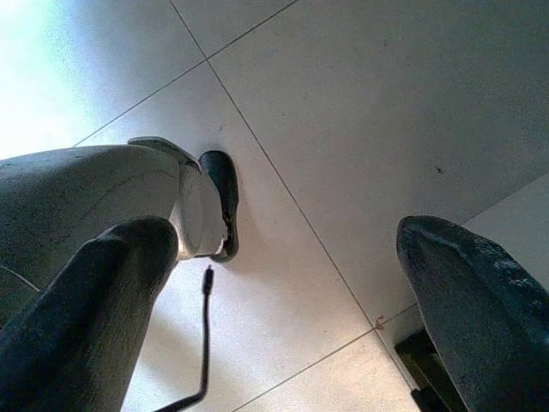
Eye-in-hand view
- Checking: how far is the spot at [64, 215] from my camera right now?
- 123 mm
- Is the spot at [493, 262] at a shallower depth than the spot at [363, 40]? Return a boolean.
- true
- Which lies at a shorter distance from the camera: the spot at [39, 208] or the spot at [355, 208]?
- the spot at [39, 208]
